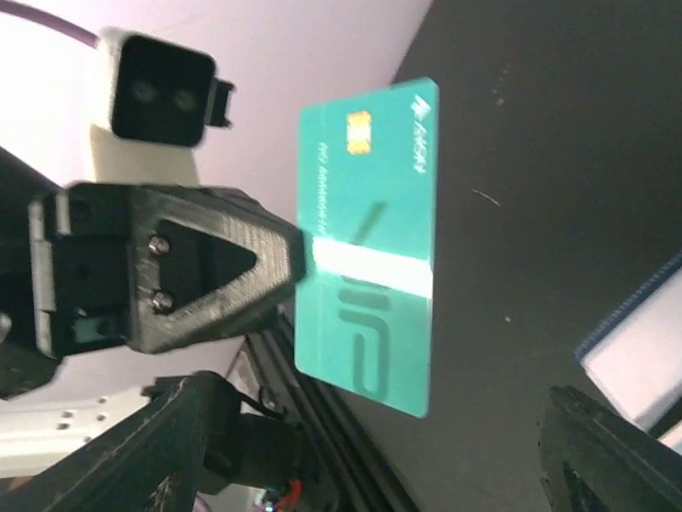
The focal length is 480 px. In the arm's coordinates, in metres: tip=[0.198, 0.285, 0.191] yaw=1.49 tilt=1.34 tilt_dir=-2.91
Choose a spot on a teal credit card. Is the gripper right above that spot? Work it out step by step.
Teal credit card: pixel (368, 145)
Where the gripper would land: right of the image
Error right in the image ≈ 0.013 m, after correcting for the viewing angle (in raw pixels, the point is left of the landing spot)
Error up in the image ≈ 0.067 m
Image right, in the arm's axes = (cos(yaw), sin(yaw)) = (cos(1.49), sin(1.49)) = (0.081, 0.997)
Image up, in the arm's axes = (-sin(yaw), cos(yaw)) = (-0.997, 0.081)
Move = error right · image right + error up · image up = 0.013 · (0.081, 0.997) + 0.067 · (-0.997, 0.081) = (-0.066, 0.018) m
Goal = tip + move = (0.198, 0.285) + (-0.066, 0.018) = (0.132, 0.303) m
Length of the move = √((-0.066)² + 0.018²) = 0.068 m
Lined up (within 0.02 m)? 0.068 ≥ 0.02, so no
